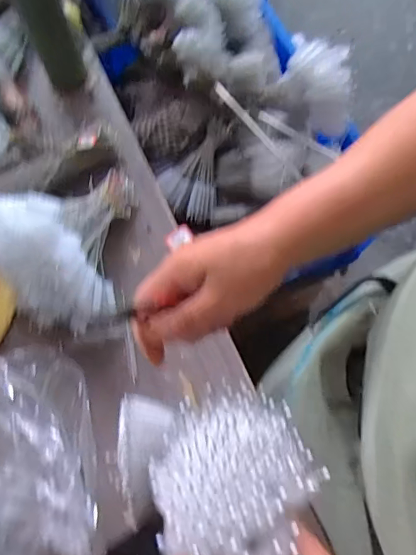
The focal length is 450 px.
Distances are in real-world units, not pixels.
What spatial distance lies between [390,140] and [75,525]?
0.447 m

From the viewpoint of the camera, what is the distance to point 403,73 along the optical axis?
157.1 centimetres

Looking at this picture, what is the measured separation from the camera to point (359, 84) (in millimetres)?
1549

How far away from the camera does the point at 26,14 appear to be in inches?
21.84

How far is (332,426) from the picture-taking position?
34.6 centimetres

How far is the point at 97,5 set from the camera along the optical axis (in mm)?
1074

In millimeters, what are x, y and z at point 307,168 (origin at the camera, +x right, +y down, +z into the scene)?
(170, -187, 763)

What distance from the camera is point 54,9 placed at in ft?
1.823

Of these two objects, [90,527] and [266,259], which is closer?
[266,259]

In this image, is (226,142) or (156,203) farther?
(226,142)

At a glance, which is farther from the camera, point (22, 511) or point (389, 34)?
point (389, 34)

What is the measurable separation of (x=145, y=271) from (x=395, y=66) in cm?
143.4

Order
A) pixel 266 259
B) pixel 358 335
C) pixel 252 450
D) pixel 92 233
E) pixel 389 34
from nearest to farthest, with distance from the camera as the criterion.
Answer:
pixel 252 450 → pixel 266 259 → pixel 358 335 → pixel 92 233 → pixel 389 34

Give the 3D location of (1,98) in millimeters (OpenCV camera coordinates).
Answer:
(-301, -261, 632)

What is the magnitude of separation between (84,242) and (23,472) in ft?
0.828

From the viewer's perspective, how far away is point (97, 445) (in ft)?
1.671

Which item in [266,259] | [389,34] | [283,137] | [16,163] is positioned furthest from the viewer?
[389,34]

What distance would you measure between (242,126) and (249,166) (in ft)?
0.272

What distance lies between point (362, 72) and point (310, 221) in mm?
1495

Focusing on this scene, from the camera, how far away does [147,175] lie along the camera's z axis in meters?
0.641

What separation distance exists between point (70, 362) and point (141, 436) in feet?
0.503

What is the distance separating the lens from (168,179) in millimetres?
789

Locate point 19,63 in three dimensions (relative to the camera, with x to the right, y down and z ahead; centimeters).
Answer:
(-29.6, -33.6, 68.1)
